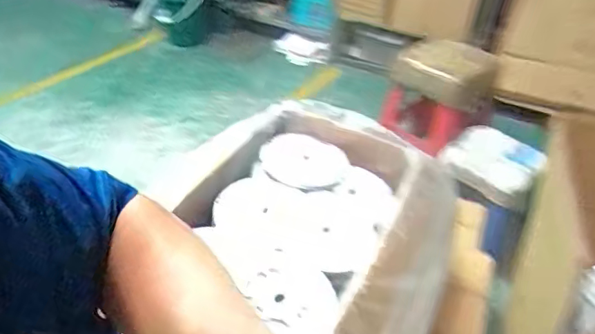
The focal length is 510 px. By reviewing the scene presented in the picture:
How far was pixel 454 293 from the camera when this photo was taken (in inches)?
32.42

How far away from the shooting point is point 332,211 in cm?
74.0

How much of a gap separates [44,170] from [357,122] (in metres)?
0.59

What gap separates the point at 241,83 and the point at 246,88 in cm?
4.5

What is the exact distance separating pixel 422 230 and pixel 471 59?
3.745ft

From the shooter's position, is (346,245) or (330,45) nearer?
(346,245)

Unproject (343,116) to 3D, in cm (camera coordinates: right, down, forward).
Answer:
(7.7, -8.5, 85.5)

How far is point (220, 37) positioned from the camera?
279.1 centimetres

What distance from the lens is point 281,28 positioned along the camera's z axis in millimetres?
2785

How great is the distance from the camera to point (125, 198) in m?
0.38

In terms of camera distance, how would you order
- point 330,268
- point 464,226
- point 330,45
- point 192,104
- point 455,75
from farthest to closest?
point 330,45 > point 192,104 > point 455,75 > point 464,226 > point 330,268

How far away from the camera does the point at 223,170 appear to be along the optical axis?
0.79 meters

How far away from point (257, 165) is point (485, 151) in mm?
938

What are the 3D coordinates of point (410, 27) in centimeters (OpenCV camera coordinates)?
(53.4, -65.8, 240.8)

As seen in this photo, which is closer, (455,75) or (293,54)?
(455,75)

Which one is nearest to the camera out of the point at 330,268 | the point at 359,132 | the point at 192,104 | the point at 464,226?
the point at 330,268

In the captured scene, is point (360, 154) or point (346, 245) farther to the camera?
point (360, 154)

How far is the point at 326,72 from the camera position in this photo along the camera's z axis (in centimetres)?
270.4

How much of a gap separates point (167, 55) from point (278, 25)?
25.22 inches

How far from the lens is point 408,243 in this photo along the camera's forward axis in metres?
0.68

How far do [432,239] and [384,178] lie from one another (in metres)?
0.17

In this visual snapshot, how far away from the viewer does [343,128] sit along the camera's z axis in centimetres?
86.1

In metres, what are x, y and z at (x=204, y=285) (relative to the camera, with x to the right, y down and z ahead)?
(-0.058, 0.074, 0.320)
